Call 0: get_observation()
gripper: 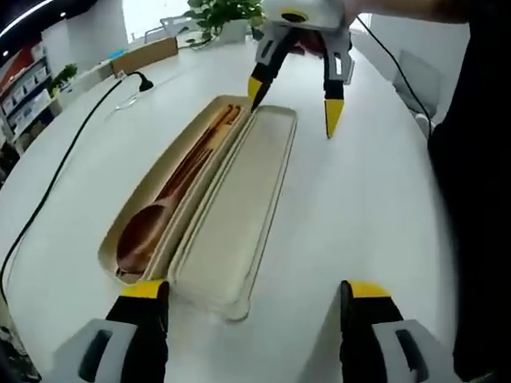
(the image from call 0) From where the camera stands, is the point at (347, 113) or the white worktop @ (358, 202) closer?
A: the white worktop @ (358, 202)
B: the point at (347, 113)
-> A: the white worktop @ (358, 202)
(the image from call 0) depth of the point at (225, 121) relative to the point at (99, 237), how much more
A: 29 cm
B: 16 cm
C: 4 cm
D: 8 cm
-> D: 8 cm
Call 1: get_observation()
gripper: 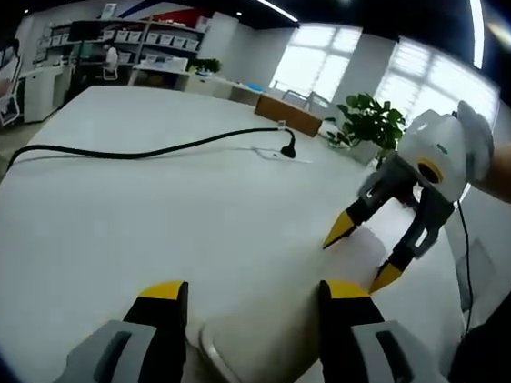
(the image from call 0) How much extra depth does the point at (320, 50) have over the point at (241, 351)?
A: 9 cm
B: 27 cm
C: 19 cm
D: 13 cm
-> A: 9 cm
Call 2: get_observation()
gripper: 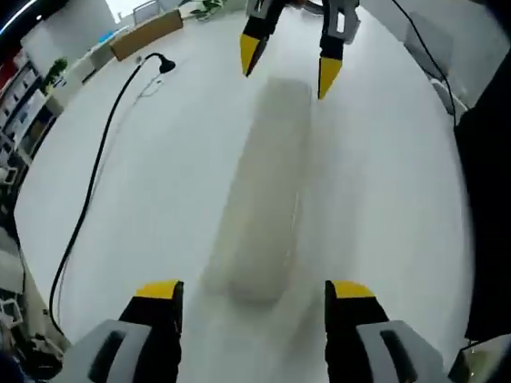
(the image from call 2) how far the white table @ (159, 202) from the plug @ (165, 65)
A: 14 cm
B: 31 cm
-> B: 31 cm
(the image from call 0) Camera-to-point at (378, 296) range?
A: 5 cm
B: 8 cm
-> B: 8 cm
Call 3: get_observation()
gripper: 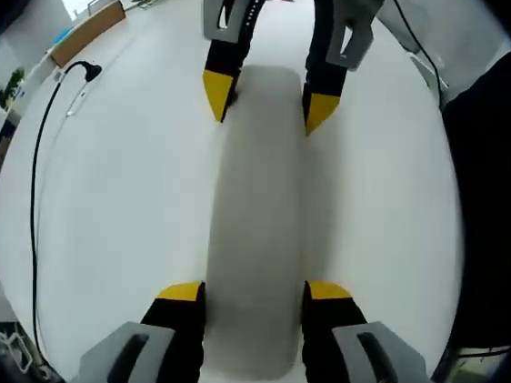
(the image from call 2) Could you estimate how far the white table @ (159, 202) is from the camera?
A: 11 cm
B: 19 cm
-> B: 19 cm
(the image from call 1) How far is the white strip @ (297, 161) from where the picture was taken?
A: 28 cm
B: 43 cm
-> B: 43 cm
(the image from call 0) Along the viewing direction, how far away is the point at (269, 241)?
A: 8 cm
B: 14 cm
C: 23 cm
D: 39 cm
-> B: 14 cm
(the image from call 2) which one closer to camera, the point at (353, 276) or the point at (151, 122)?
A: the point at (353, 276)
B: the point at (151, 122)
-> A: the point at (353, 276)
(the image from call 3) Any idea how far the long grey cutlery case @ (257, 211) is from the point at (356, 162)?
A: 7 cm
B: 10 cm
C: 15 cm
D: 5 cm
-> B: 10 cm
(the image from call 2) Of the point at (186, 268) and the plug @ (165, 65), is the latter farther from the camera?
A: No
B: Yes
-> B: Yes
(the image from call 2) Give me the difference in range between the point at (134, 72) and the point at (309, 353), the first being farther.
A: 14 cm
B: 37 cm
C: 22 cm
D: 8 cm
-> A: 14 cm
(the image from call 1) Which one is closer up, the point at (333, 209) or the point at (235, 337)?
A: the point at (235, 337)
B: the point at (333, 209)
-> A: the point at (235, 337)
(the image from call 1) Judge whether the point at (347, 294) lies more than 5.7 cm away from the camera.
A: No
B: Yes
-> B: Yes
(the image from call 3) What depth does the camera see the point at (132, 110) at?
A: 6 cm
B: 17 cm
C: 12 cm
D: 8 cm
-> B: 17 cm
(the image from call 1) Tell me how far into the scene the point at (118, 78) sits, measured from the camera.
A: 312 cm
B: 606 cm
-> A: 312 cm
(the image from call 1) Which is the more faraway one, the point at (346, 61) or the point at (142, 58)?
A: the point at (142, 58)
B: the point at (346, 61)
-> A: the point at (142, 58)
